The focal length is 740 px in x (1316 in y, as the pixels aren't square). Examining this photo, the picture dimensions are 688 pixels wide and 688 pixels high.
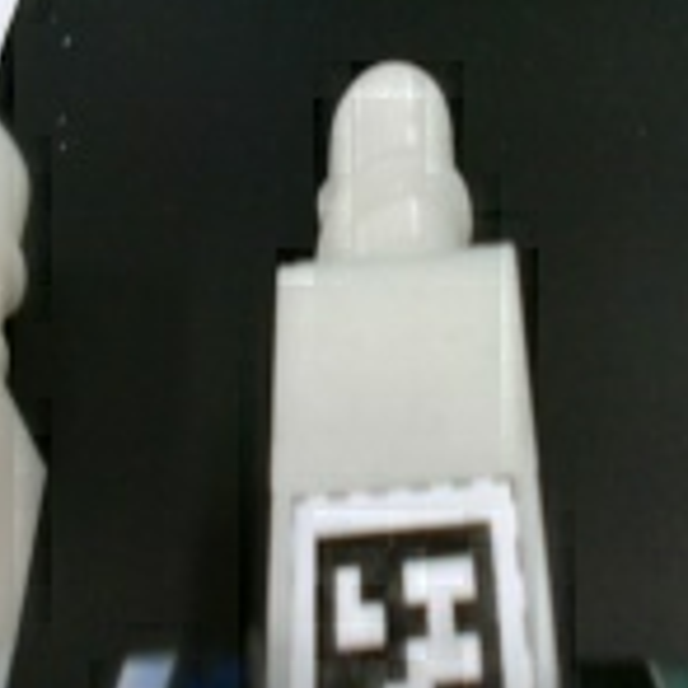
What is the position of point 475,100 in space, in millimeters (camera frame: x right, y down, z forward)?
(26, -27, 144)

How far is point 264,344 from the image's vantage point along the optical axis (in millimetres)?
129

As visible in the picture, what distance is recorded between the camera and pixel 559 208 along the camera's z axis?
0.13 metres

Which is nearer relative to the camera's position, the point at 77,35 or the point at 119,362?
the point at 119,362

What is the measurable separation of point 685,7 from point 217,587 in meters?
0.11

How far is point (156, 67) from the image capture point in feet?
0.51

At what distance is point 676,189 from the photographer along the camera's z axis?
133 mm

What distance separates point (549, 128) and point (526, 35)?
1.5 cm

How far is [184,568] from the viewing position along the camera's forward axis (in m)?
0.12

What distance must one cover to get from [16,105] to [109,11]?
0.073ft

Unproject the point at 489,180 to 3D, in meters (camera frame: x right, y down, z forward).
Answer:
(0.027, -0.017, 0.137)

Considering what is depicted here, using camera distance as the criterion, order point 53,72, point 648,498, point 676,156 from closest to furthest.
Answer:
point 648,498, point 676,156, point 53,72

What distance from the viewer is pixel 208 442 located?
12.4cm

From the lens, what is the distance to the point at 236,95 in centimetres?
15.0

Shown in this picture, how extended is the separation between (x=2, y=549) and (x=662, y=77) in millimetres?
125

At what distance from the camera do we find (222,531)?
0.12 metres

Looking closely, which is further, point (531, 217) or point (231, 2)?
point (231, 2)

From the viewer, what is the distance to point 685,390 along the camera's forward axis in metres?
0.12

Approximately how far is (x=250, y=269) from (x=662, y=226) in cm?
7.4

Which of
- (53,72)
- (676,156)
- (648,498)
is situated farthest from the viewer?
(53,72)

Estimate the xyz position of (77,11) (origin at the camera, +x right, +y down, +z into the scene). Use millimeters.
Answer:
(-58, -41, 162)

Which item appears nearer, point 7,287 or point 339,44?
point 7,287
